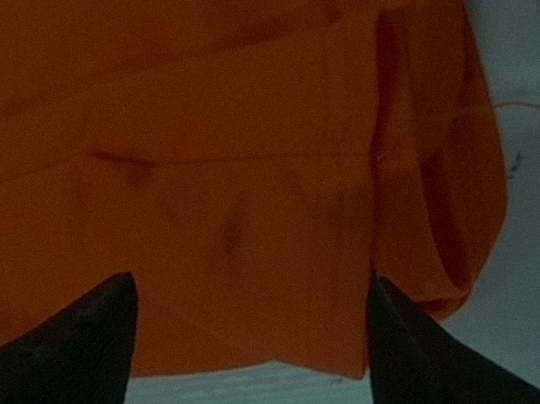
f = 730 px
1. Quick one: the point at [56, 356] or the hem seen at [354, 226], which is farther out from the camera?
hem seen at [354, 226]
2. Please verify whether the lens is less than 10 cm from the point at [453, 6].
No.
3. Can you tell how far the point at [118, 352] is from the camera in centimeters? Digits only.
13.4
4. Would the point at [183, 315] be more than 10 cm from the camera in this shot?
Yes.
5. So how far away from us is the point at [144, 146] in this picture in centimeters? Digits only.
24.2
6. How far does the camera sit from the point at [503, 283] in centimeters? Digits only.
22.8
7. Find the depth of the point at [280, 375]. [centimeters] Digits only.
25.5
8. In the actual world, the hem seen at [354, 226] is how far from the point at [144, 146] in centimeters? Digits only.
7.6
